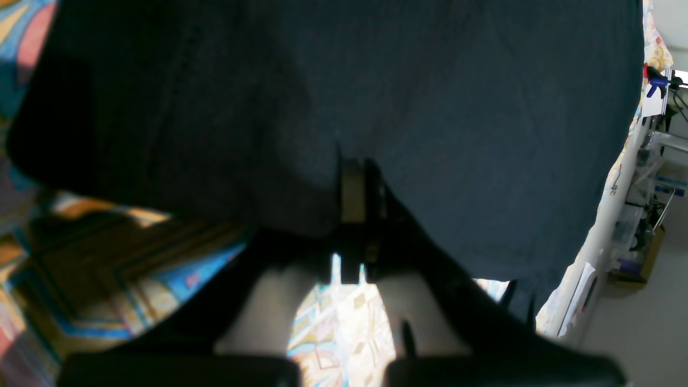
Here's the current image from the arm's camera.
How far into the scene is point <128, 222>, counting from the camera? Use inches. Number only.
3.0
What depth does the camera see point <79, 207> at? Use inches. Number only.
2.7
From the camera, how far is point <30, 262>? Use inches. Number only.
2.6
